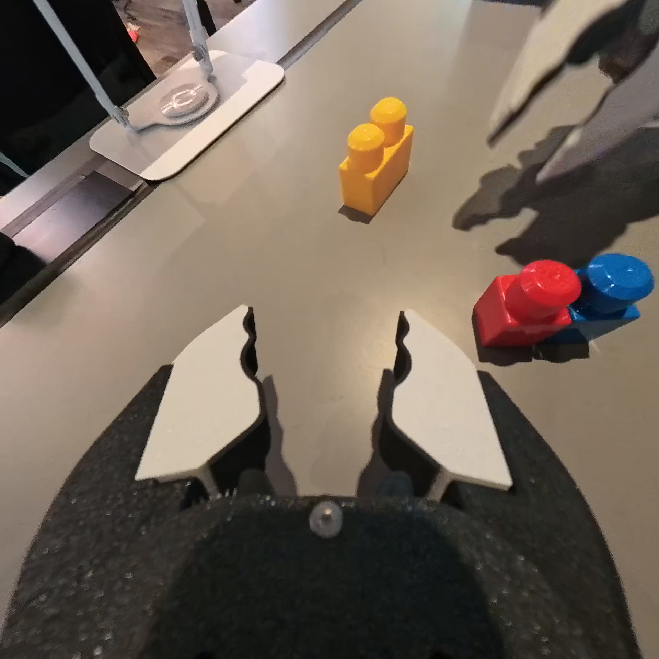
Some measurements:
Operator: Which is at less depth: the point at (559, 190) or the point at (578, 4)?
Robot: the point at (578, 4)
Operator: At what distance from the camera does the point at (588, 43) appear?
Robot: ~15.0 centimeters
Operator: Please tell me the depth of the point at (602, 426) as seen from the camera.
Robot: ~15.6 centimeters
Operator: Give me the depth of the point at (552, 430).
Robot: ~15.9 centimeters
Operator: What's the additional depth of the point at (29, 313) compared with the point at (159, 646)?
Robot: ~21.4 centimeters
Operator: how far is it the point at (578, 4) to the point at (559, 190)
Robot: ~11.8 centimeters
